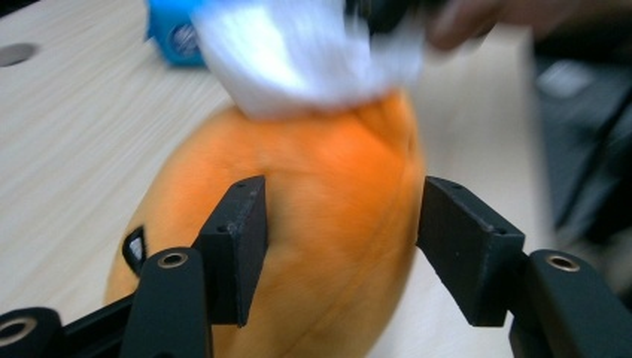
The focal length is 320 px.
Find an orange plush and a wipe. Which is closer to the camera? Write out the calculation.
Orange plush: at (333, 279), depth ≈ 8.4 cm
Wipe: at (295, 58), depth ≈ 11.7 cm
Compare the depths: 8.4 < 11.7
Closer to the camera: orange plush
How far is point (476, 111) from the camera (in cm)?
28.5
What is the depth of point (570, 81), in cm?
132.7
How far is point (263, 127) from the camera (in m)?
0.101
